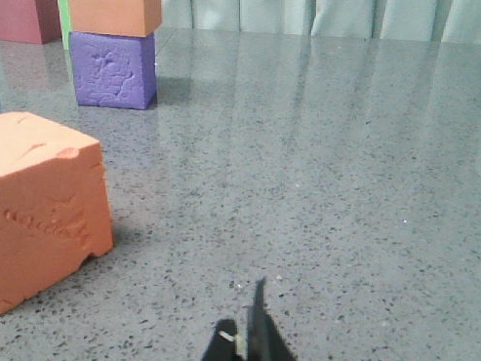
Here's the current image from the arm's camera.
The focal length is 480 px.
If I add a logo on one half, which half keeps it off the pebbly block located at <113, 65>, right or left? Right
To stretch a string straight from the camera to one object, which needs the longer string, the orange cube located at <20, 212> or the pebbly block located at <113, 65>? The pebbly block
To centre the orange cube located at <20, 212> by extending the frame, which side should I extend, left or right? Left
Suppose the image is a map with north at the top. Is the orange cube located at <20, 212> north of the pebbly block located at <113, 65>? No
